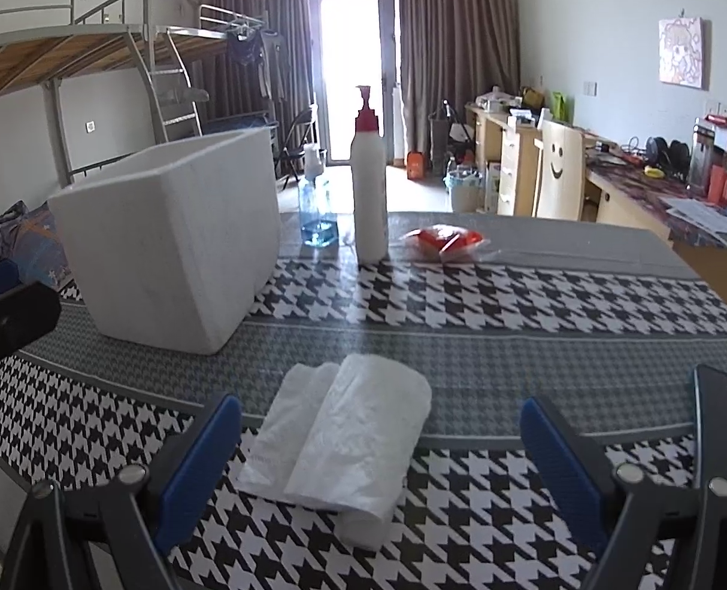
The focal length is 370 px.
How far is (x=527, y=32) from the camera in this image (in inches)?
98.43

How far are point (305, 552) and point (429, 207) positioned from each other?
2.682 m

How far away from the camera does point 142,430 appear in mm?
225

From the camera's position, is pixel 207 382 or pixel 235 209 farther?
pixel 235 209

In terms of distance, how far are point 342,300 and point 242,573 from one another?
0.851ft

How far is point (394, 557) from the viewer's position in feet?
0.503

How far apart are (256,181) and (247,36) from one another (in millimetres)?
2949

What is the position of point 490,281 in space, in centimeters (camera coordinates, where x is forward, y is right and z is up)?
(37.0, 13.3, 1.4)

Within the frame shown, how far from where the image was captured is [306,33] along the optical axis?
117.42 inches

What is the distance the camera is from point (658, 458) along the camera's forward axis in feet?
0.558

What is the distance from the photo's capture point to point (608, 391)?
230 mm

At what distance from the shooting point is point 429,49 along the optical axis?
117.19 inches

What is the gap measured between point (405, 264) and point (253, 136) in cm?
21.4

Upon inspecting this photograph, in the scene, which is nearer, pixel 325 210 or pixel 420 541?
pixel 420 541

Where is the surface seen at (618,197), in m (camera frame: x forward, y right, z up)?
(0.715, 0.618, 0.239)

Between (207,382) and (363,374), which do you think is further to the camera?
(207,382)

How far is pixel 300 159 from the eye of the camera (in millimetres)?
3105

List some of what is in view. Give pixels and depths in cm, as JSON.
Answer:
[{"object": "houndstooth-clothed counter", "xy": [499, 534], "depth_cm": 15.7}, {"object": "rolled white plastic bag", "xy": [350, 438], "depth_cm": 19.5}, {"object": "red packet", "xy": [442, 239], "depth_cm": 41.2}, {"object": "white pump bottle", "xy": [369, 205], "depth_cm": 37.9}]
